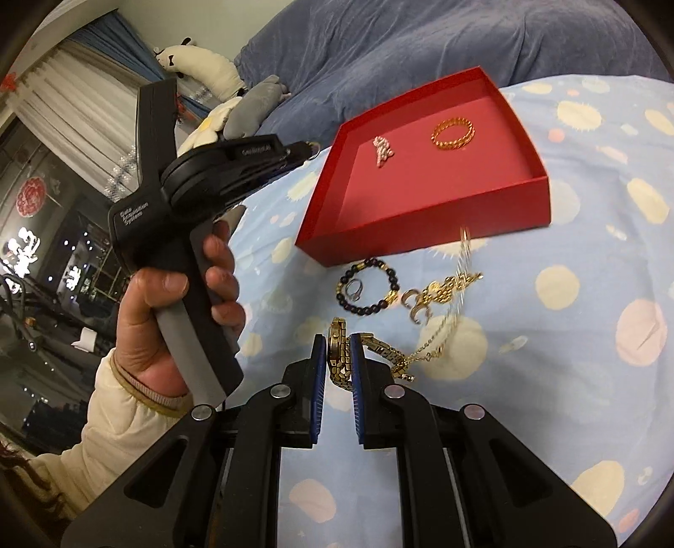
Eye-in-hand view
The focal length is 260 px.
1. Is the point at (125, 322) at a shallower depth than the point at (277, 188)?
yes
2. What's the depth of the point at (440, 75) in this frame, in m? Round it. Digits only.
0.54
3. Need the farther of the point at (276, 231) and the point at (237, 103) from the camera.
point at (237, 103)
